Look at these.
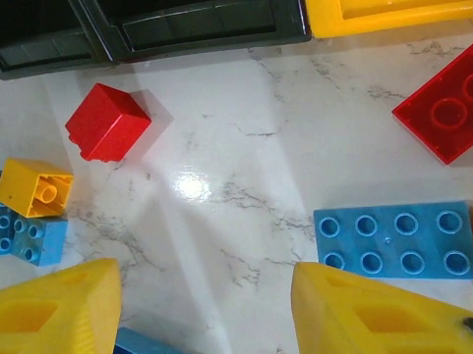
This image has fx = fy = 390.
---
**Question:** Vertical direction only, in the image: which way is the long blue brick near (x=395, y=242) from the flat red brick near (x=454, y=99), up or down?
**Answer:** Down.

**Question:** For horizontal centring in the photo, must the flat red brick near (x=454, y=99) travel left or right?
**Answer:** Left.

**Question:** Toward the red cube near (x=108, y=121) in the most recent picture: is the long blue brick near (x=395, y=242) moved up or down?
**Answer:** Up.

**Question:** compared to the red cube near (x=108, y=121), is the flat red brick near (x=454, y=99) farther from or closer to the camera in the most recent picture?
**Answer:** Closer.

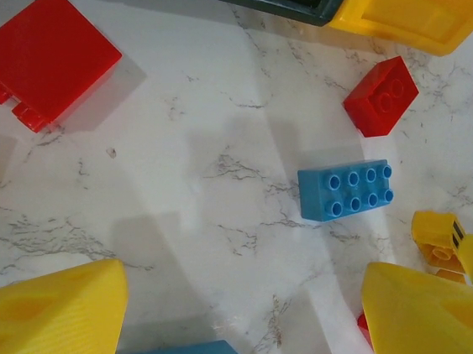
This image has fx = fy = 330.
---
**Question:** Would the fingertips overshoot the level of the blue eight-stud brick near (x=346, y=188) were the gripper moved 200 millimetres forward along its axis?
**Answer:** Yes.

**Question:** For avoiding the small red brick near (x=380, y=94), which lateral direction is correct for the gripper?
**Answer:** Left.

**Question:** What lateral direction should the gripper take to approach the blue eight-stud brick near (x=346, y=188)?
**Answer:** Right.

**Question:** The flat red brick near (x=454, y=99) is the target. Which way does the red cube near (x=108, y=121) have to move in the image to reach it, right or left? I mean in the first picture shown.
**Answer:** Right.

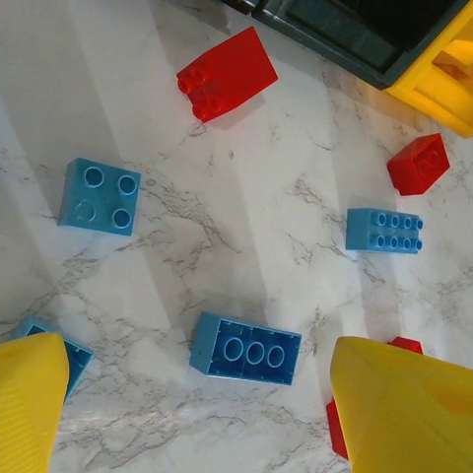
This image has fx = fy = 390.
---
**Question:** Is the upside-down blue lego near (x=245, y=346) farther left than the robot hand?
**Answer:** No.

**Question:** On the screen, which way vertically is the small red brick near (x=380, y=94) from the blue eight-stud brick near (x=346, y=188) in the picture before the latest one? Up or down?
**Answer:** Up.

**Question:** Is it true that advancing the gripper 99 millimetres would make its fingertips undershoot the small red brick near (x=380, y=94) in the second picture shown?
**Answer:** Yes.

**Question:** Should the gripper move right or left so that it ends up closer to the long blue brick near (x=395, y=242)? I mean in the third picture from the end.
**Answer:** Right.

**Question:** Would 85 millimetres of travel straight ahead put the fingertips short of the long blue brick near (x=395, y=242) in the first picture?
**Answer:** No.

